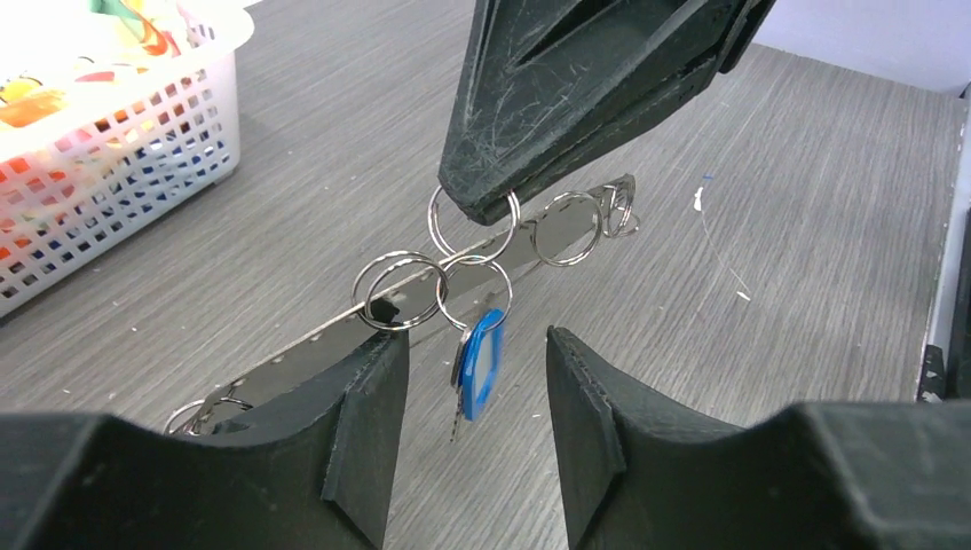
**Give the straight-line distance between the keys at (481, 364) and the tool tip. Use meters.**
My estimate: 0.029 m.

